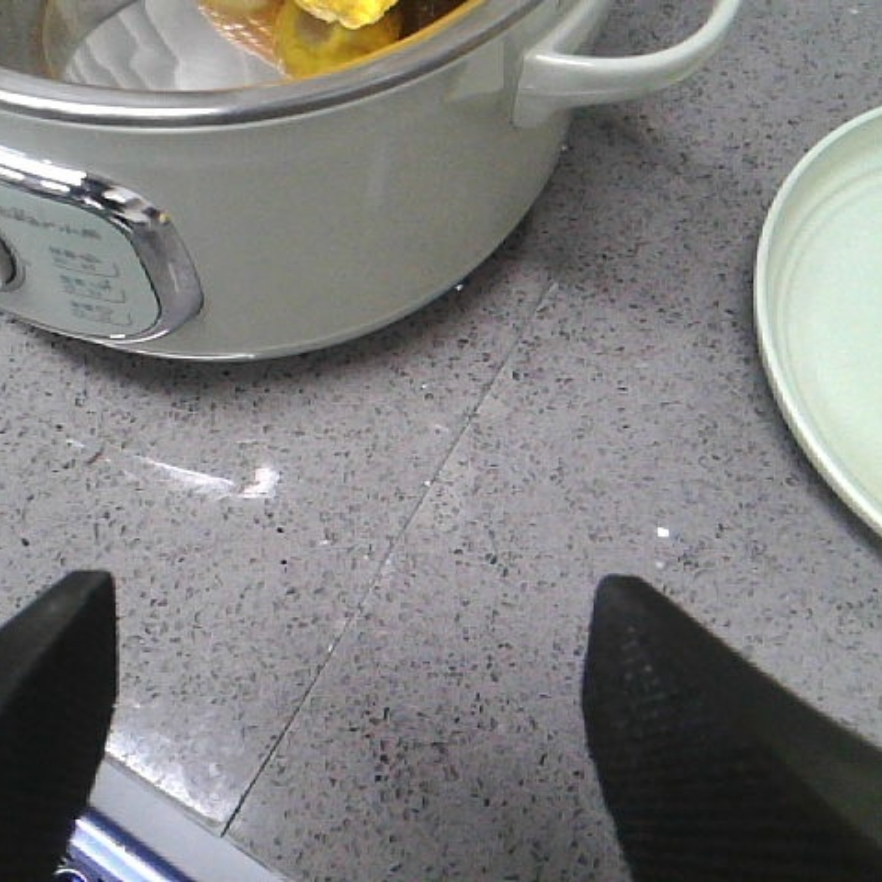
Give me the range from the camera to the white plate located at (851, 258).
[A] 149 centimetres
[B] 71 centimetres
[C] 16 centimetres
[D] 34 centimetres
D

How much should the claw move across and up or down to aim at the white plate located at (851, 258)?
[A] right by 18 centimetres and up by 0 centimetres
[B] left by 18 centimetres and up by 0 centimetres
A

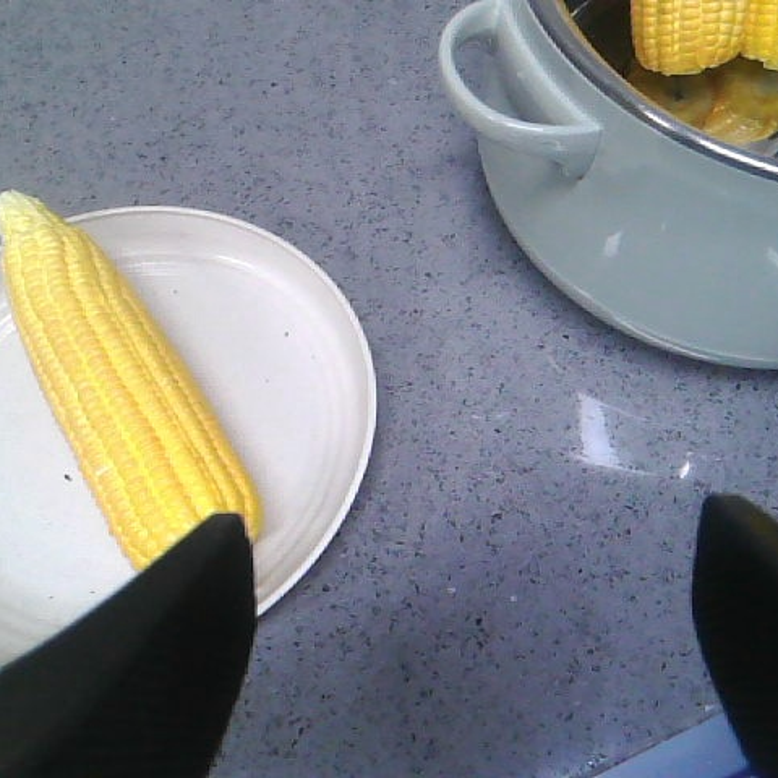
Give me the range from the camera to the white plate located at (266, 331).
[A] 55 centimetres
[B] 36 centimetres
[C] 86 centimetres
B

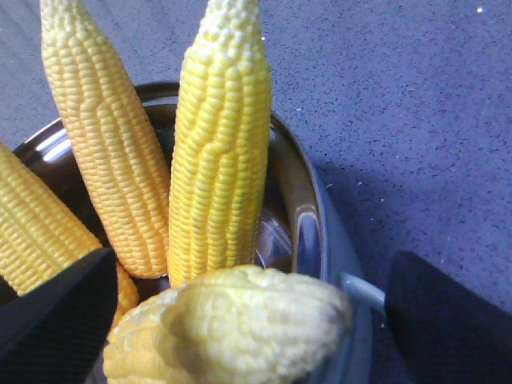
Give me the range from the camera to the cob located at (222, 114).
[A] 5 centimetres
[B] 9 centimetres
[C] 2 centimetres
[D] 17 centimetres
D

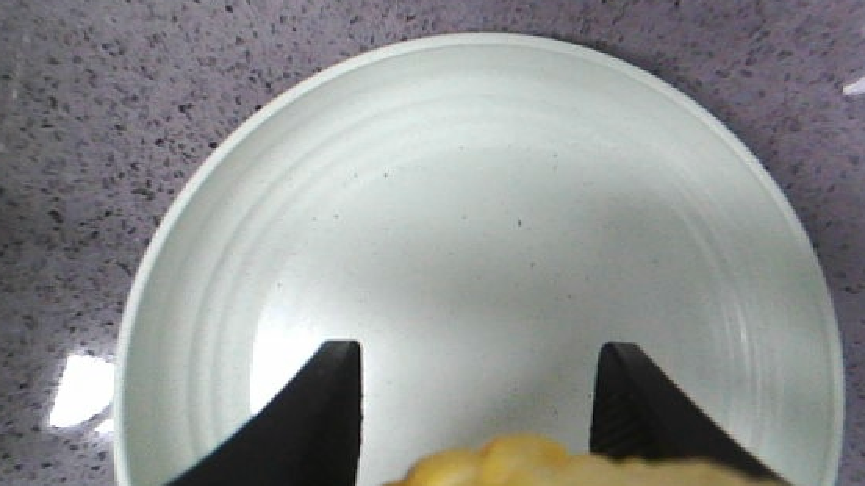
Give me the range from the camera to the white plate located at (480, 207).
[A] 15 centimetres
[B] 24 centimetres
B

